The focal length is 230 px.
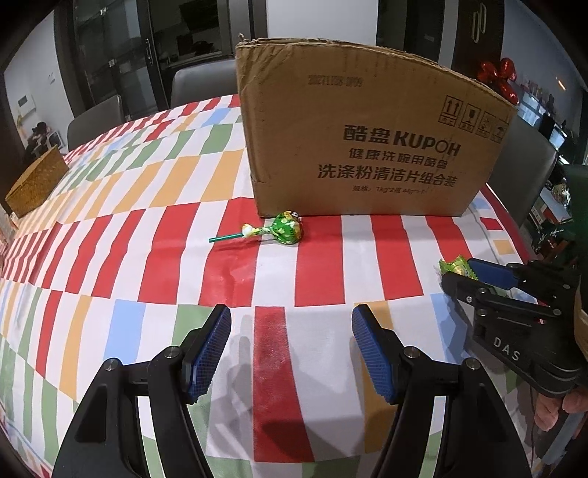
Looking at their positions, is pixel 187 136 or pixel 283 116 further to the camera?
pixel 187 136

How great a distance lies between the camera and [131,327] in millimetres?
143

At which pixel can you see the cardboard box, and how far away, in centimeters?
(368,147), 14.2 centimeters

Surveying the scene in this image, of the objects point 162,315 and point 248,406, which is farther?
point 162,315

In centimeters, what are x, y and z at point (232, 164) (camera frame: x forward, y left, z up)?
(26.4, 7.5, 10.8)

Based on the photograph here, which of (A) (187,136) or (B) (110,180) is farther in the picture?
(A) (187,136)

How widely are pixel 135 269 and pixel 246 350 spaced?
131 millimetres

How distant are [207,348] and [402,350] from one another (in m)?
0.079

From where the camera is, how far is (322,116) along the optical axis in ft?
0.403

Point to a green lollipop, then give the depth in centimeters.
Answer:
(285,231), 17.5 centimeters

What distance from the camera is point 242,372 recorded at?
12.9cm

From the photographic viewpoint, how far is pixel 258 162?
15.3cm

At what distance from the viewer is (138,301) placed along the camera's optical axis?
0.156 metres

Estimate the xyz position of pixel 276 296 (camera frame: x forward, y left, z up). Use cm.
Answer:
(16.1, 1.1, -3.3)

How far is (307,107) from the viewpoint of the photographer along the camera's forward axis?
11.8cm

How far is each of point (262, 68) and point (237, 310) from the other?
0.517 feet

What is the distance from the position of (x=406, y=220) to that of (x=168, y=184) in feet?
0.915

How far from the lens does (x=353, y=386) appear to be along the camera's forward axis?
12.1cm

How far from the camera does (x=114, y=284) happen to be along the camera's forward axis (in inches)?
6.52
